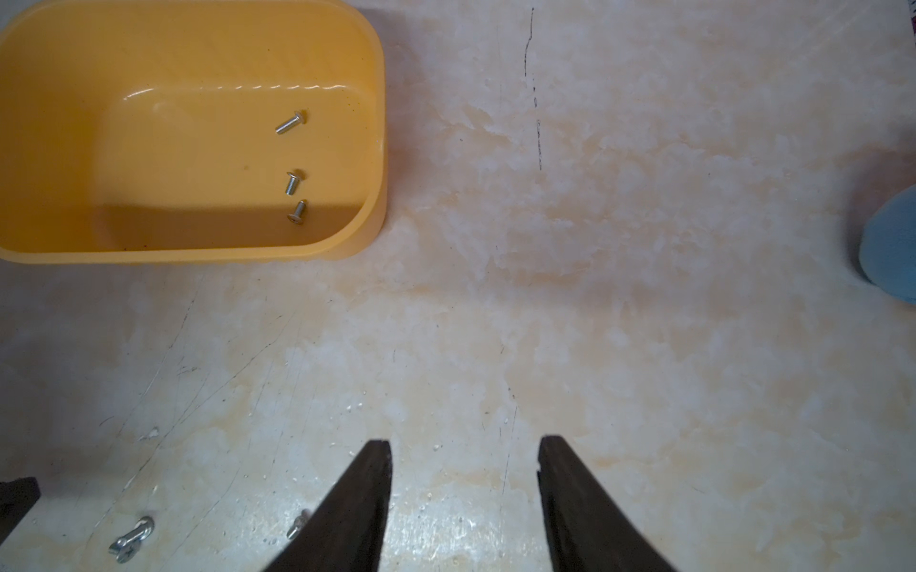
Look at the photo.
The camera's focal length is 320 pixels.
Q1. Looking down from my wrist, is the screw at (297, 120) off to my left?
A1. Yep.

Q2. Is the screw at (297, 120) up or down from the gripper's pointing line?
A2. Up.

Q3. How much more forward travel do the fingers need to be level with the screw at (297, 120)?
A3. ~8.9 in.

